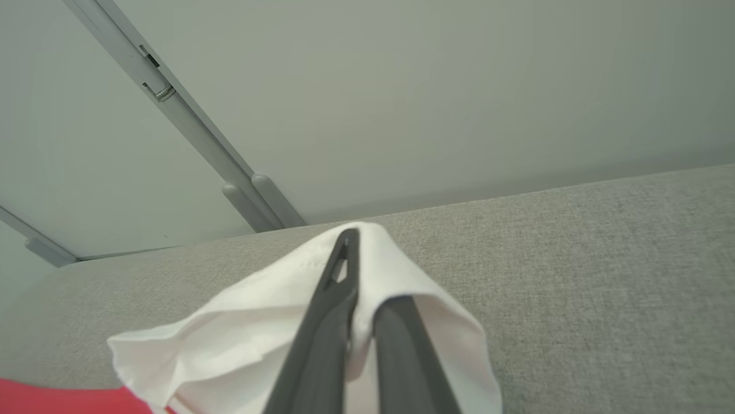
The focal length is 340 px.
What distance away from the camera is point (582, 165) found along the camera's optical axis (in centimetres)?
41.3

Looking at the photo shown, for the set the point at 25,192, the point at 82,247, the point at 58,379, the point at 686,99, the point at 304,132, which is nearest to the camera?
the point at 58,379

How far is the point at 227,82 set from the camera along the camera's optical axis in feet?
1.45

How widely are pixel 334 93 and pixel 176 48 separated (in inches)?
8.22

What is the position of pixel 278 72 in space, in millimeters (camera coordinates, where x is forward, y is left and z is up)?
(416, 109, 165)

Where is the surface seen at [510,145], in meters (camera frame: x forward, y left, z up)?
(0.424, -0.173, 0.074)

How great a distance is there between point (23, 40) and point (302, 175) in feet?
1.43

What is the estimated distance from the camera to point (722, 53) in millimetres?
307

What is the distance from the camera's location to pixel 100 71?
1.495ft

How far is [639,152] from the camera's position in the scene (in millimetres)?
391

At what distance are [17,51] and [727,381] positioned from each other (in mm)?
772

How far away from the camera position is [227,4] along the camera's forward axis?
364 mm

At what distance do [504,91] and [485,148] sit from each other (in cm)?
7.6

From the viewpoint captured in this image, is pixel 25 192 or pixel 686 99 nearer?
pixel 686 99

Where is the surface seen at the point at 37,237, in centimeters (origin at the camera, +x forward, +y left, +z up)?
(99.5, 104.2, -9.6)

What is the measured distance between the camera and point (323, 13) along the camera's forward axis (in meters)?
0.35

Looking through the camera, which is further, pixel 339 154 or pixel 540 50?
pixel 339 154

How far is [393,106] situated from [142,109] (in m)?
0.38

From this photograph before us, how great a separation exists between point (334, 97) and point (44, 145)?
24.09 inches

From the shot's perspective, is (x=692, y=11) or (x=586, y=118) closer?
(x=692, y=11)

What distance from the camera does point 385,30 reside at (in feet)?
1.17

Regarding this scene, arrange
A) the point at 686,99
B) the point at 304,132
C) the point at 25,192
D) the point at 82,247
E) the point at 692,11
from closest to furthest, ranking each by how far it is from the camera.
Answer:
1. the point at 692,11
2. the point at 686,99
3. the point at 304,132
4. the point at 25,192
5. the point at 82,247

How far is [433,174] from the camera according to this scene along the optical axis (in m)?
0.48
